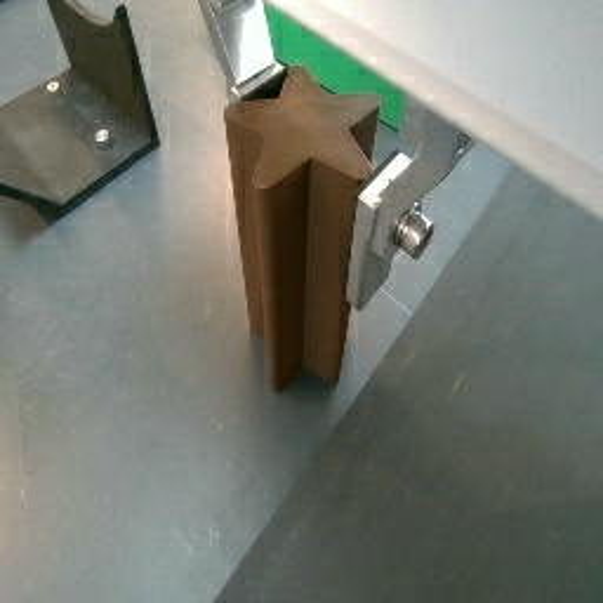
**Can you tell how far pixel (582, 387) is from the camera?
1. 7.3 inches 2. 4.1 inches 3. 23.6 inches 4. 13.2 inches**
2.

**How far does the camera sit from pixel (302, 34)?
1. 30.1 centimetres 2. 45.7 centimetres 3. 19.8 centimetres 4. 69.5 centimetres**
1.

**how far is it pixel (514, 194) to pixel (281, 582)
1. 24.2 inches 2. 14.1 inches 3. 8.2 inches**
3.

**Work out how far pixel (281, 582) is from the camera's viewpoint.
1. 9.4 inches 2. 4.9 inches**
2.

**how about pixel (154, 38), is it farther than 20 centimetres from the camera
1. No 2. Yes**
2.

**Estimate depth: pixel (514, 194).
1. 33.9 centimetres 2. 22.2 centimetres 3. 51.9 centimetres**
2.

